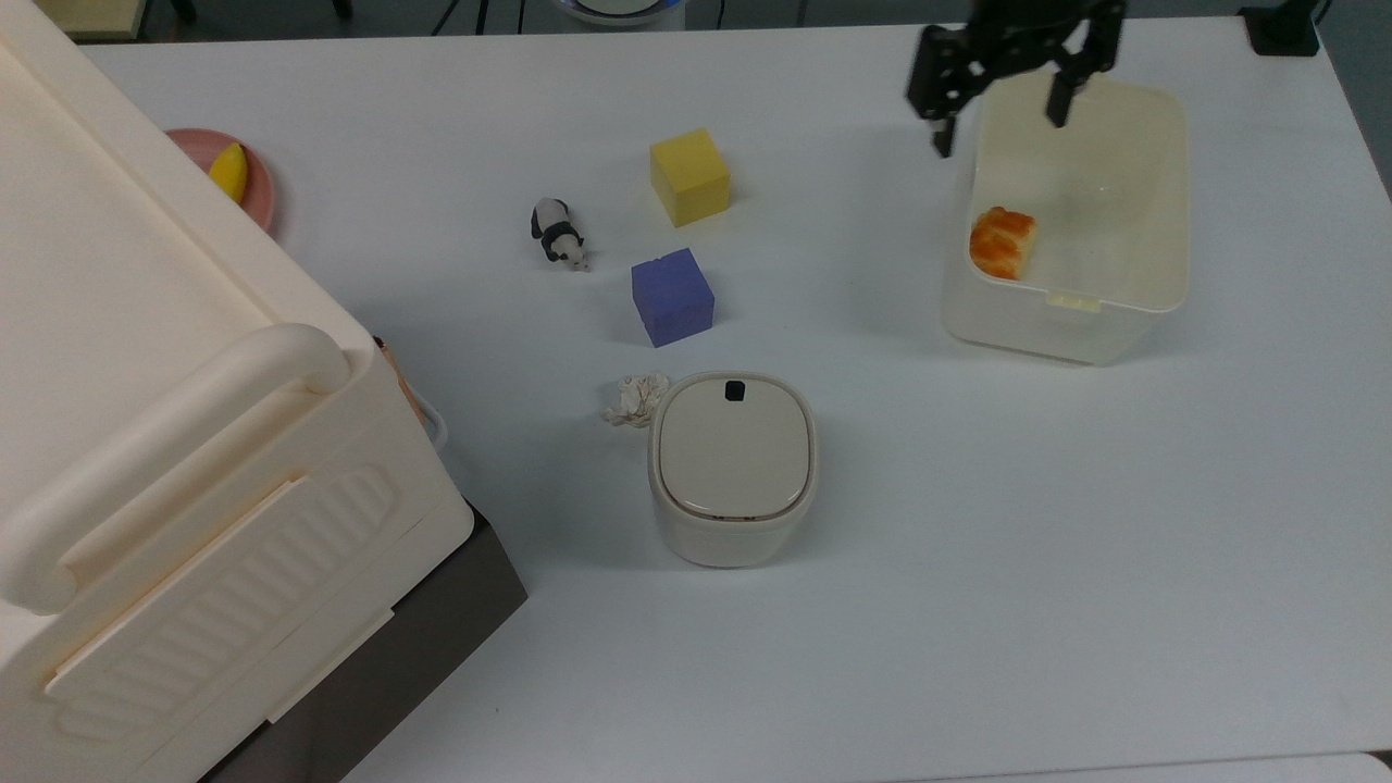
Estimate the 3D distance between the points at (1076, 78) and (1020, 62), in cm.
5.5
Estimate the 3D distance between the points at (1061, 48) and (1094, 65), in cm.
4.8
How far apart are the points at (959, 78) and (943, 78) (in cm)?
2.5
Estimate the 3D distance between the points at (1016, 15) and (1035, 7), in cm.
1.3
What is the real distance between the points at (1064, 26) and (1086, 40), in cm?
5.2
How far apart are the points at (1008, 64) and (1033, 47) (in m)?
0.024
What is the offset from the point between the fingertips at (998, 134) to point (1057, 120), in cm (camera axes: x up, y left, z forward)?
0.9, -4.3, -0.5
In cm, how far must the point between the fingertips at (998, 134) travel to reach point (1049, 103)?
4.6
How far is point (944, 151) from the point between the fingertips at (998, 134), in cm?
5.1
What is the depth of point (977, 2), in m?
0.645
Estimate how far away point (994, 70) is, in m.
0.673
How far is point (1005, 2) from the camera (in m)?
0.625
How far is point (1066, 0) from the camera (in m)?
0.619
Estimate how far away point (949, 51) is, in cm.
65.3
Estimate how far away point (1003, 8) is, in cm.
62.9
